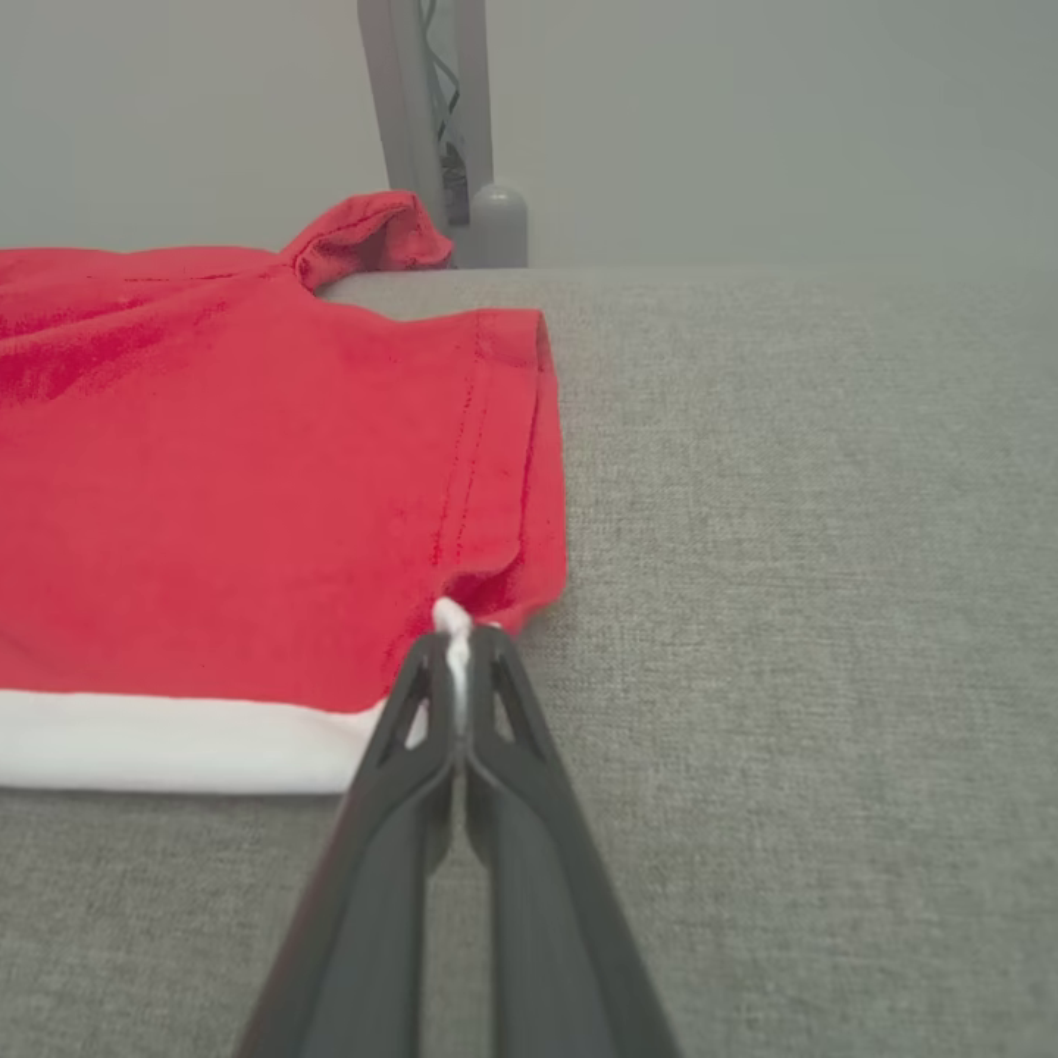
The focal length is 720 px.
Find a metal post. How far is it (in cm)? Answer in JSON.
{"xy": [418, 118], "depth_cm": 43.8}
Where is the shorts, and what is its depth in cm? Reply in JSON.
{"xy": [99, 470], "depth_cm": 18.0}
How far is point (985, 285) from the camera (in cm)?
20.1
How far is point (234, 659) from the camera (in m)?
0.147
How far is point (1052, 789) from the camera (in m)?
0.117
